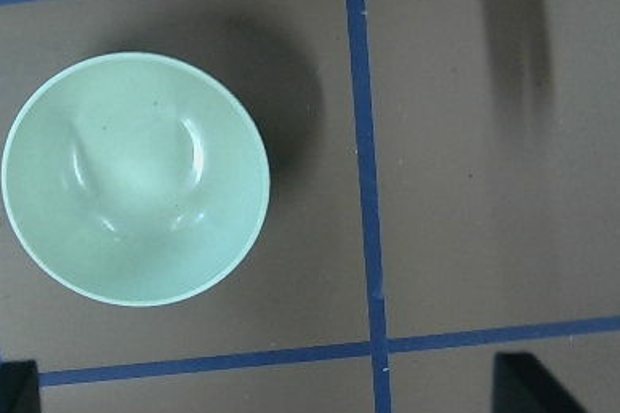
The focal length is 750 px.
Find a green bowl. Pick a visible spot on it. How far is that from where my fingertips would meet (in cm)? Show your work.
Where the fingertips would meet: at (261, 372), depth ≈ 16.0 cm
Green bowl: at (136, 180), depth ≈ 42.9 cm
Forward = object depth − fingertip depth = 42.9 − 16.0 = 26.9 cm
Right of the fingertips ≈ -5.2 cm
Down from the fingertips ≈ -1.4 cm
Total distance = √(forward² + right² + down²) = √(26.9² + (-5.2)² + (-1.4)²) = 27.4 cm
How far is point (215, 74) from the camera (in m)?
0.414
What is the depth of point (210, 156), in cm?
41.5
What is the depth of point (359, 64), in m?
0.410
